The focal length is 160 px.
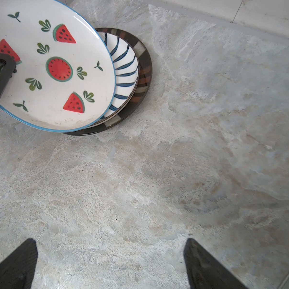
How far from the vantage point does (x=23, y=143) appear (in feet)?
0.871

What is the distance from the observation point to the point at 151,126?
281 mm

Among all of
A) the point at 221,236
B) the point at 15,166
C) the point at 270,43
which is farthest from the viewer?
the point at 270,43

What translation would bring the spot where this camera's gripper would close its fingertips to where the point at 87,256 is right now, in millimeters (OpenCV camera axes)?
(-55, 90, 119)

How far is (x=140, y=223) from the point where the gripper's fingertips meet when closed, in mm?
146

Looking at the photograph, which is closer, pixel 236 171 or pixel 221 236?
pixel 221 236

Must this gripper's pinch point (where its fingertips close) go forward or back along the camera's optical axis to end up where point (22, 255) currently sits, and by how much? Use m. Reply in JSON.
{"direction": "back", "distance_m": 0.025}

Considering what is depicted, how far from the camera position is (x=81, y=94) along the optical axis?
24.6cm

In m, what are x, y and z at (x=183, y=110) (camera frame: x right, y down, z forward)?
(0.059, -0.050, 0.293)

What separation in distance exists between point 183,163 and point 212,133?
0.206 feet

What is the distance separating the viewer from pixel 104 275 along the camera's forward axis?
20.0 cm

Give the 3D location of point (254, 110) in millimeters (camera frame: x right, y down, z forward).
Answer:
(157, -46, 294)

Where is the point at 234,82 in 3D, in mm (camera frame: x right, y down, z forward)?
(138, -93, 313)

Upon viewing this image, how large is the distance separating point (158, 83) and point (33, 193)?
0.927ft

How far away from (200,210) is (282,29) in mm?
337

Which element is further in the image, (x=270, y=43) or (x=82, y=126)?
(x=270, y=43)

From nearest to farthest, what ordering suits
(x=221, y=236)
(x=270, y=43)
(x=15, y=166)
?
1. (x=221, y=236)
2. (x=15, y=166)
3. (x=270, y=43)

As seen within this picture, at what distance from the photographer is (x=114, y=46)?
0.312 metres

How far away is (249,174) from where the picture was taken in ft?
0.842

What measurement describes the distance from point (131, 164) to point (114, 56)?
0.194 meters

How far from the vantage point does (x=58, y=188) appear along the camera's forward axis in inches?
9.37

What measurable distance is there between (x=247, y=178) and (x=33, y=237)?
31.8 cm

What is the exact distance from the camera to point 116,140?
271 millimetres

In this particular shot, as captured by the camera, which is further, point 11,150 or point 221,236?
point 11,150

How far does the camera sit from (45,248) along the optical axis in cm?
20.6

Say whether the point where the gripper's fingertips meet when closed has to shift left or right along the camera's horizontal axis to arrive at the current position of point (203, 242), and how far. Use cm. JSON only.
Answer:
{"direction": "right", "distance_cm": 9.4}

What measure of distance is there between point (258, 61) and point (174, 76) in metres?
0.130
